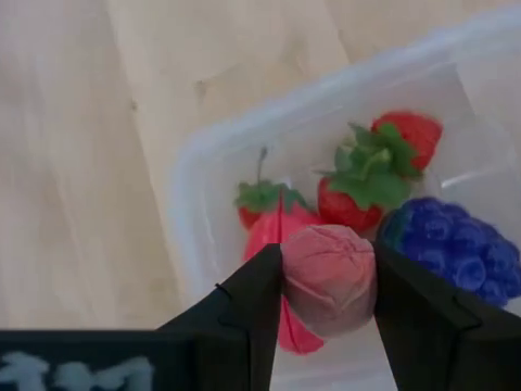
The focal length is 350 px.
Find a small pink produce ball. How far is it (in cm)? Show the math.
Pixel: (328, 255)
Opposite edges: (325, 225), (334, 335)
Apparent span = √((334 − 325)² + (335 − 225)²) = 110 px
Actual span ≈ 3.2 cm
Depth = focal length × actual span / apparent span = 350 × 3.2 / 110 = 10.2 cm
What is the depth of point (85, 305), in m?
0.23
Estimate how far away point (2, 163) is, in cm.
26.5
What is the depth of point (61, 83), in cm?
25.6
